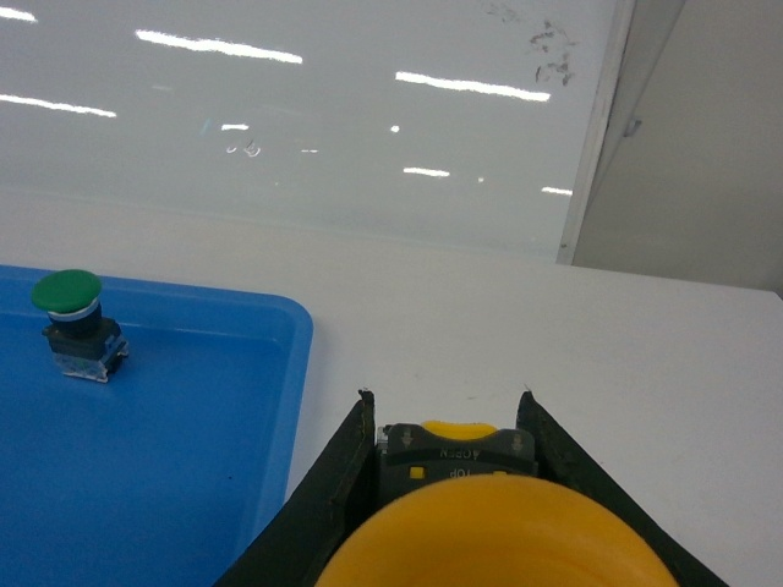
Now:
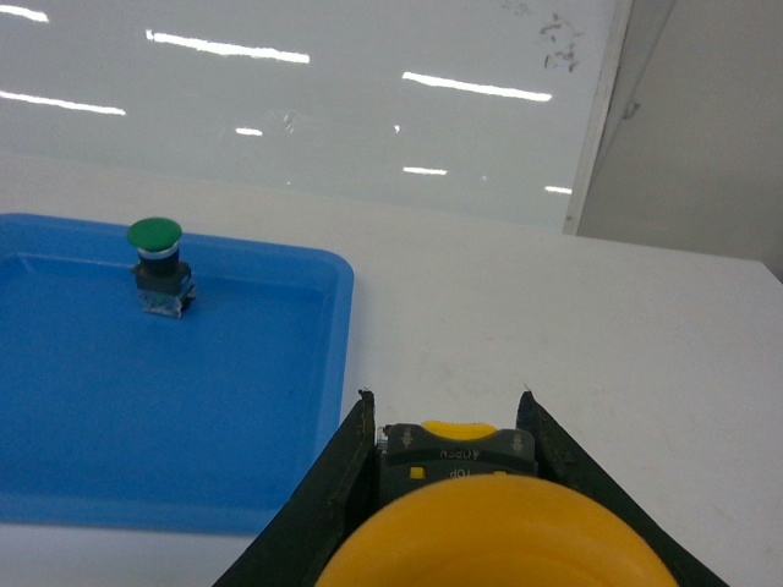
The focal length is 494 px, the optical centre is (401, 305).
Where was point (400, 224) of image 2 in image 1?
[375, 255]
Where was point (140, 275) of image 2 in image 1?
[53, 338]
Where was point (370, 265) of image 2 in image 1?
[337, 308]
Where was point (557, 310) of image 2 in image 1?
[548, 357]
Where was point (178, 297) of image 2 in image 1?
[101, 361]
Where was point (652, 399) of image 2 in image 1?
[656, 469]
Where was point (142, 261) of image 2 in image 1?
[54, 322]
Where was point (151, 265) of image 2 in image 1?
[65, 327]
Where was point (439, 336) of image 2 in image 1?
[412, 396]
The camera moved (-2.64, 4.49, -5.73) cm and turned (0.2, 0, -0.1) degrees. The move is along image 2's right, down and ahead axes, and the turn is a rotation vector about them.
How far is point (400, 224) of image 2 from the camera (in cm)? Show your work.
In image 1: (375, 255)
Lens distortion: small
With the camera's turn undone = (375, 255) rotated by (-0.2, 0, 0.1) degrees = (375, 257)
Shift in y = 257 − 224 = 33 px
Pixels from centre = 257 − 305 = -48 px
Depth = (focal length × move down − pixels from centre × move ahead) / shift = (494 × 4.49 − (-48) × (-5.73)) / 33 = (2218.06 − 275.04) / 33 = 1943.02 / 33 = 58.9 cm
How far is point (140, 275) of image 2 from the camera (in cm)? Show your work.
In image 1: (53, 338)
Lens distortion: small
With the camera's turn undone = (53, 338) rotated by (-0.2, 0, 0.1) degrees = (53, 339)
Shift in x = 53 − 140 = -87 px
Pixels from centre = 53 − 401 = -348 px
Depth = (focal length × move right − pixels from centre × move ahead) / shift = (494 × (-2.64) − (-348) × (-5.73)) / (-87) = (-1304.16 − 1994.04) / (-87) = -3298.2 / (-87) = 37.9 cm
